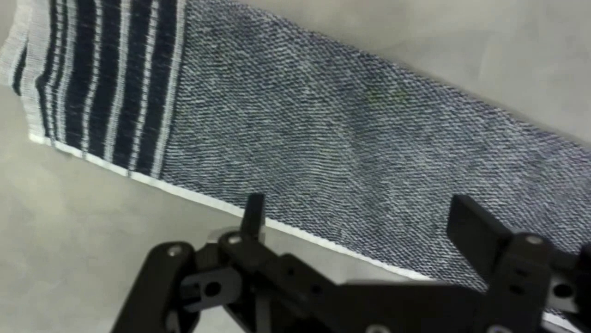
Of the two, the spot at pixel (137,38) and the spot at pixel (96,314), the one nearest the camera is the spot at pixel (137,38).
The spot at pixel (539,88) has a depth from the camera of 25 cm.
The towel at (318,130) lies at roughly 27 cm from the camera.
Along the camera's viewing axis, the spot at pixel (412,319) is 8 cm out.
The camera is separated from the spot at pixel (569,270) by 11 cm.
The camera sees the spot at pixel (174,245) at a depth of 11 cm.
